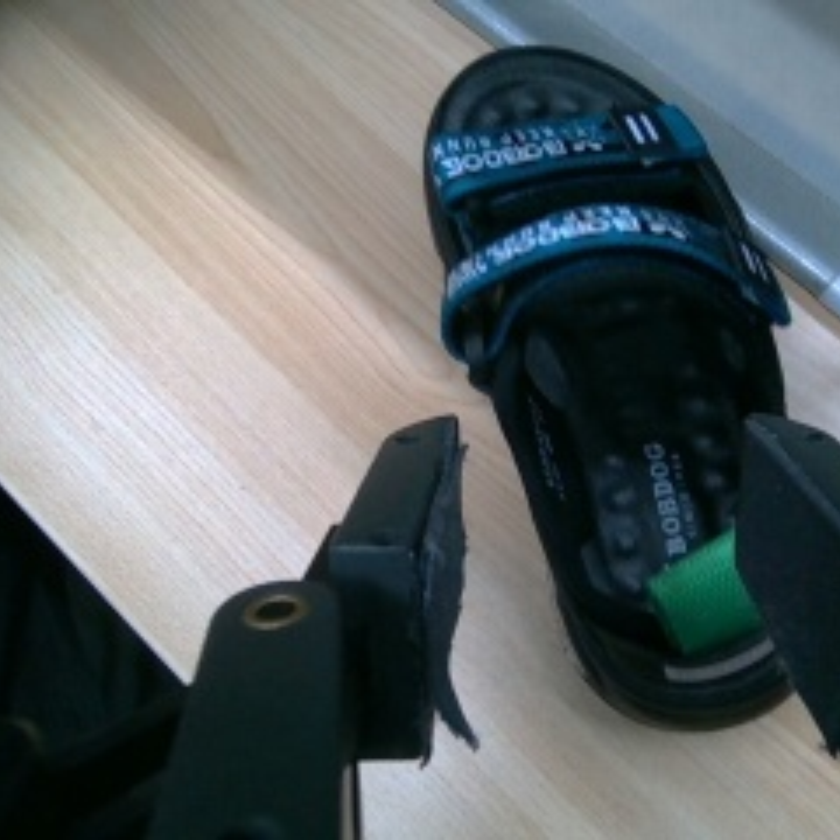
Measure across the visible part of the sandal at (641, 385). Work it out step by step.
True size ≈ 18.6 cm
Opposite edges: (500, 50), (775, 701)
Size in pixels = sqrt((775 - 500)^2 + (701 - 50)^2) = 707 px
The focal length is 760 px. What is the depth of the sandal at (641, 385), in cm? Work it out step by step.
Depth = focal length * true size / size in pixels = 760 * 18.6 / 707 = 20.0 cm
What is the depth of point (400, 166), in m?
0.248
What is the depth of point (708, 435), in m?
0.197
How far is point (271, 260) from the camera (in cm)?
24.2
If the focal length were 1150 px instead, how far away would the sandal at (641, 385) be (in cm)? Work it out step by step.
Depth = focal length * true size / size in pixels = 1150 * 18.6 / 707 = 30.3 cm
